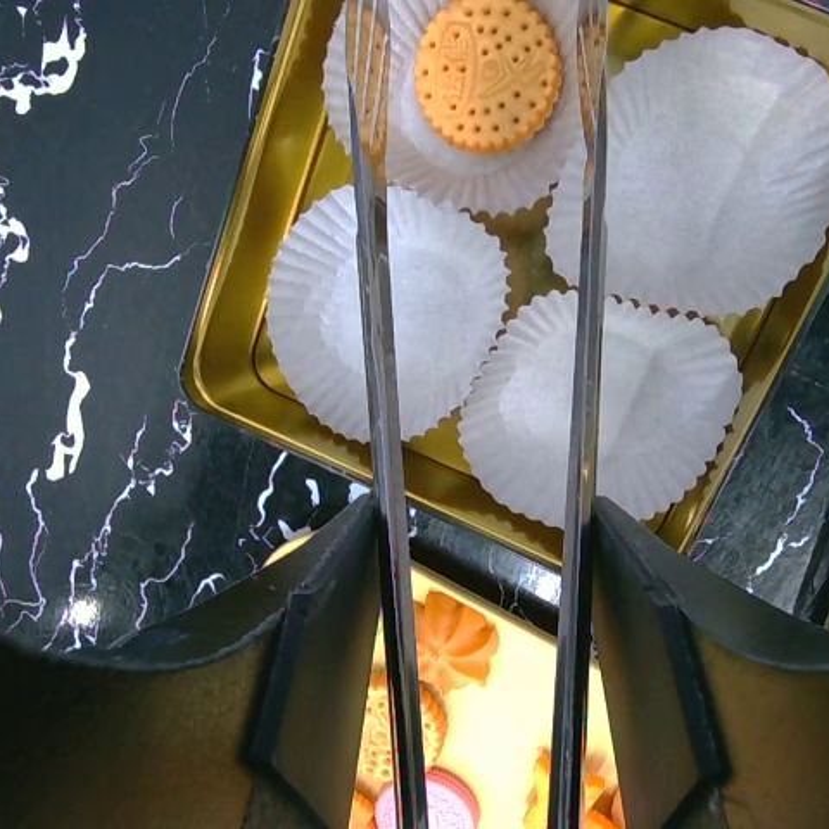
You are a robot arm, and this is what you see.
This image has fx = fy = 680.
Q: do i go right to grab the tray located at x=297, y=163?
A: No.
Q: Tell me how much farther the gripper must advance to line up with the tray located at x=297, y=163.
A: 13.5cm.
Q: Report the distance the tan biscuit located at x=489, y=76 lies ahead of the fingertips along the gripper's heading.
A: 14.0cm.
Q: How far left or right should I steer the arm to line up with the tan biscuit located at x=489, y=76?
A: 0.2cm right.
